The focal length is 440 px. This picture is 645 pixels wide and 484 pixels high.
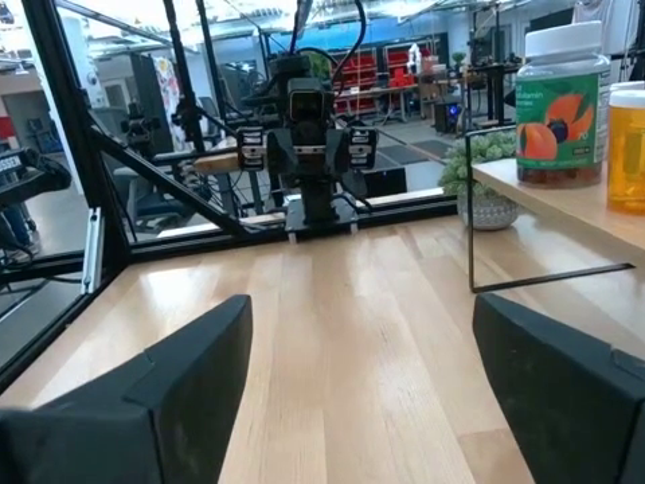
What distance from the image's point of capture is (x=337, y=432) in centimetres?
32.2

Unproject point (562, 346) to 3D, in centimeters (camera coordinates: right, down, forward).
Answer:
(4.2, 1.8, 7.6)

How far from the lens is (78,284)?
690 millimetres

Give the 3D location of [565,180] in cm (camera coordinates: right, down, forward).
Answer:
(18.5, -4.7, 32.7)

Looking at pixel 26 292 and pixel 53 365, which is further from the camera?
pixel 26 292

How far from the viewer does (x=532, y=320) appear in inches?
3.43

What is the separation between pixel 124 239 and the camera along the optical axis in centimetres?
75.0

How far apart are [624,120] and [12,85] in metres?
4.409

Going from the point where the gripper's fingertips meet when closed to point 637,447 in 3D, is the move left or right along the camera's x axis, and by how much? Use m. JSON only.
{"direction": "right", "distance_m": 0.031}

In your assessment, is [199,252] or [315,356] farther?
[199,252]

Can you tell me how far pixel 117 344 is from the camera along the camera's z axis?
499mm

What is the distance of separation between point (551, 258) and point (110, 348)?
1.743 ft

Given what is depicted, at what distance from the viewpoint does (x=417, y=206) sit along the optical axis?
787 mm

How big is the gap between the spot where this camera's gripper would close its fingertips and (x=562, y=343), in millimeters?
44

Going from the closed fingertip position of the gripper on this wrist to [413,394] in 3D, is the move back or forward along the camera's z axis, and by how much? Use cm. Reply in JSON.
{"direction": "forward", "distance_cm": 23.4}

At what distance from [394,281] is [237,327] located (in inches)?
18.30

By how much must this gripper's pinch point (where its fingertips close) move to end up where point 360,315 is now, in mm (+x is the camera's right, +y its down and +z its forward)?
(29, 61, 367)

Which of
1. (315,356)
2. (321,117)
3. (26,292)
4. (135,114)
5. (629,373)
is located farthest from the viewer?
(135,114)

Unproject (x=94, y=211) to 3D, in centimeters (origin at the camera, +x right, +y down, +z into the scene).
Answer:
(-36.7, -4.9, 71.0)

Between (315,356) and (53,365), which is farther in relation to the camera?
(53,365)

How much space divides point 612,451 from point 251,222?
76.6 cm

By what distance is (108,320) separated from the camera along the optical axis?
1.861 ft

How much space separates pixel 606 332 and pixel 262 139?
0.443m

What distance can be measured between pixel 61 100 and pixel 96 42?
2687 millimetres

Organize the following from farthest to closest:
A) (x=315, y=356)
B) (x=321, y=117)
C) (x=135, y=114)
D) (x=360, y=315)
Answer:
(x=135, y=114)
(x=321, y=117)
(x=360, y=315)
(x=315, y=356)

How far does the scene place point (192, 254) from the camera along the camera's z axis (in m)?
0.761

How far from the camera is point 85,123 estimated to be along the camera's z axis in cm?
68.6
